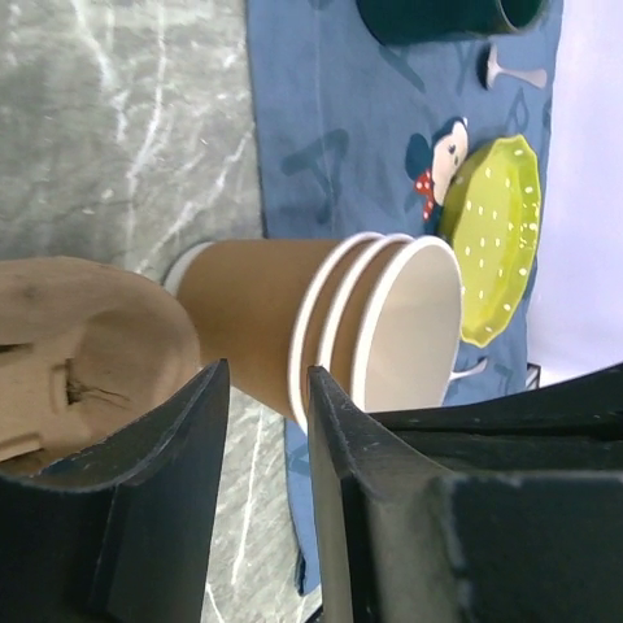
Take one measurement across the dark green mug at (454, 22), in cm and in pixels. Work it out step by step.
True size ≈ 9.4 cm
Opposite edges: (365, 22), (534, 22)
Size in the image = 534 - 365 = 169 px
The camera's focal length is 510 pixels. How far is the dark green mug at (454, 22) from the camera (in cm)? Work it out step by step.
Distance = focal length × true size / size in the image = 510 × 9.4 / 169 = 28.4 cm
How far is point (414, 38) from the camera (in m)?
0.302
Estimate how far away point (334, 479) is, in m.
0.069
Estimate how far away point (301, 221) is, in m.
0.298
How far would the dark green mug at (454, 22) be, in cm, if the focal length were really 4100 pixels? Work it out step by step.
Distance = focal length × true size / size in the image = 4100 × 9.4 / 169 = 228.0 cm
